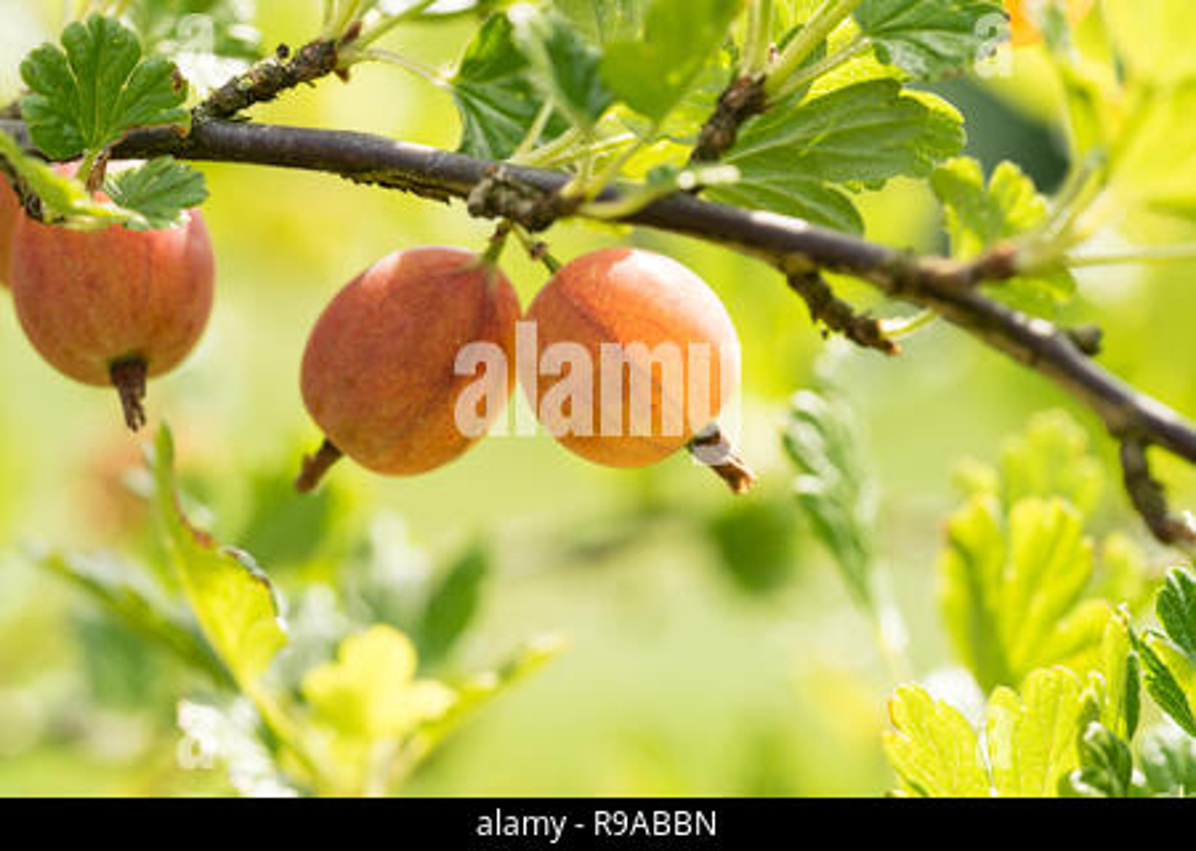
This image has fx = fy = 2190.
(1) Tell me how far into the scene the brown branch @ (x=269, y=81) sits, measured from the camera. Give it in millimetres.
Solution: 185 mm
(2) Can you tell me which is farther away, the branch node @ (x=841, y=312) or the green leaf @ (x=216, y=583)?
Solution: The green leaf
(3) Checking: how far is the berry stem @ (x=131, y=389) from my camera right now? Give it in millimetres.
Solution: 194 mm
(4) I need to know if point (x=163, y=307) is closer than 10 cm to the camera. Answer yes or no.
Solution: No
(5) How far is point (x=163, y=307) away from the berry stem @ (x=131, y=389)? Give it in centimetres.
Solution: 0.8 cm
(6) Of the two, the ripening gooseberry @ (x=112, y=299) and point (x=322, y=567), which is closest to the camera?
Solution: The ripening gooseberry @ (x=112, y=299)
